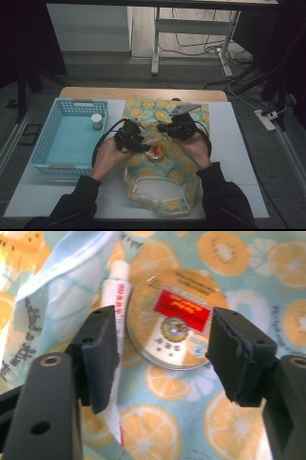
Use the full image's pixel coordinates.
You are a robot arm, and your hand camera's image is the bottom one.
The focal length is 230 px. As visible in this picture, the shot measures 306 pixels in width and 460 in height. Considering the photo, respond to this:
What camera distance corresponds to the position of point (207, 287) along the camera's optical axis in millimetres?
158

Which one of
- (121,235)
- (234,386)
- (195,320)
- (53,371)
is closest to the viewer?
(53,371)

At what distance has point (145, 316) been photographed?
0.475ft

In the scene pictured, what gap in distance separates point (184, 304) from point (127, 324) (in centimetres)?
4.1

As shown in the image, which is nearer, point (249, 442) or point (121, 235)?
point (249, 442)

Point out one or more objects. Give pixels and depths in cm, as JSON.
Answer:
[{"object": "white tube", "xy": [116, 300], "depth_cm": 14.8}, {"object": "round gold tin", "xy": [172, 320], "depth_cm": 14.7}]

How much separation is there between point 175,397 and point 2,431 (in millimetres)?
111

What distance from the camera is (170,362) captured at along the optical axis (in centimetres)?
14.0

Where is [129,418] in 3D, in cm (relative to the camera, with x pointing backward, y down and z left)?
(-14.7, 4.8, 1.6)

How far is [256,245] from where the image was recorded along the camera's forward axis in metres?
0.206

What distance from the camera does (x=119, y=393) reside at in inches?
5.94

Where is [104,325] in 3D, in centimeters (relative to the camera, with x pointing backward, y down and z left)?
(-8.5, -0.7, 1.9)

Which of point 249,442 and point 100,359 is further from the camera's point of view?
point 249,442

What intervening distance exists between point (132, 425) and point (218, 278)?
0.445 ft

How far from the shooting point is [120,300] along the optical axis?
0.486ft

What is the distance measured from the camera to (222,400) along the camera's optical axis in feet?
0.531

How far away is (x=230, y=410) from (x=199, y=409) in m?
0.023

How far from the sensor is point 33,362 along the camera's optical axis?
2.76 inches
